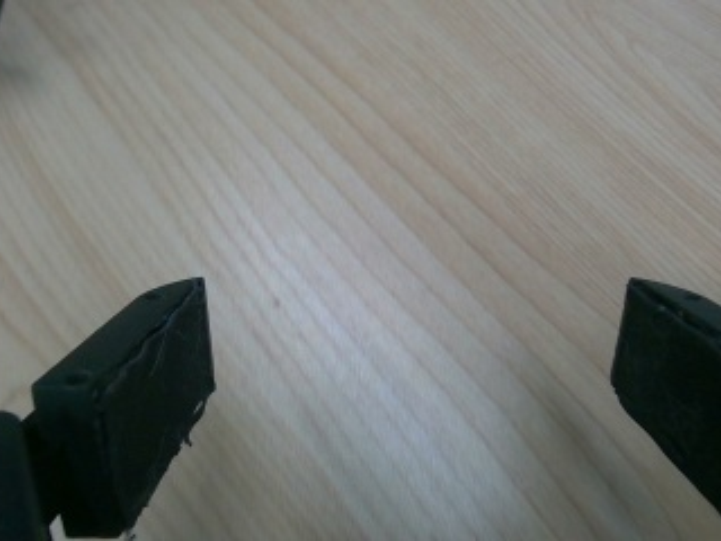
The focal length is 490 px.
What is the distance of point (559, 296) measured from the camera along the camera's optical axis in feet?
0.440

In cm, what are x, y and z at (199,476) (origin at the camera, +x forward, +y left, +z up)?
(11.3, 3.7, -4.8)

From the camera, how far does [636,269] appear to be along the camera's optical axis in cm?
13.8

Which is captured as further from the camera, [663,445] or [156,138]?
[156,138]

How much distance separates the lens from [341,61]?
0.180 meters

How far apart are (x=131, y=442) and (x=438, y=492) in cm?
7.1

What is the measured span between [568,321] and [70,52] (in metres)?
0.197

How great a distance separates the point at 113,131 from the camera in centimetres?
16.4

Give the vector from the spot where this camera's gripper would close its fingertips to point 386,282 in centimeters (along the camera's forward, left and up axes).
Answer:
(2.5, 0.4, 0.5)

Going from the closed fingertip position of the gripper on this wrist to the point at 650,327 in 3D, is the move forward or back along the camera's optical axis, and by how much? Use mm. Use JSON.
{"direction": "back", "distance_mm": 28}

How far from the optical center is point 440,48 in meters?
0.183

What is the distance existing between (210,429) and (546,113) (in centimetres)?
14.5

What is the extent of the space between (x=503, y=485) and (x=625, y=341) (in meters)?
0.045

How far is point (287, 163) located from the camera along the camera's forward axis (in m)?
0.158

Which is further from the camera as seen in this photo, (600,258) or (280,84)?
(280,84)

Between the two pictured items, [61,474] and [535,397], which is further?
[535,397]

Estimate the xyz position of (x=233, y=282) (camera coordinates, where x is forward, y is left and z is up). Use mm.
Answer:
(137, 35, -3)

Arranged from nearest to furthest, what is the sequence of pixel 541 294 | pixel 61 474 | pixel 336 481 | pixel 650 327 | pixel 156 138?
pixel 61 474 < pixel 650 327 < pixel 336 481 < pixel 541 294 < pixel 156 138

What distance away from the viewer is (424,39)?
0.186 meters

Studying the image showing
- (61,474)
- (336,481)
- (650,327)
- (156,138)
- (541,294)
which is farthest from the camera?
(156,138)

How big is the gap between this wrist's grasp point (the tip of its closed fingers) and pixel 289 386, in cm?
3.7

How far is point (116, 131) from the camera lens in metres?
0.164

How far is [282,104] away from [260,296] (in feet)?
0.241

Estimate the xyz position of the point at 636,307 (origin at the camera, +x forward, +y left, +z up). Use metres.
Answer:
(0.088, -0.051, -0.007)

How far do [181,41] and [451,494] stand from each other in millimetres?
181

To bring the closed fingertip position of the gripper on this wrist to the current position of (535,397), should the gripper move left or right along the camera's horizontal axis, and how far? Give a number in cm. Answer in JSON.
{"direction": "right", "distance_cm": 3.3}

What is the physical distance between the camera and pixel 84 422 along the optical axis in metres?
0.060
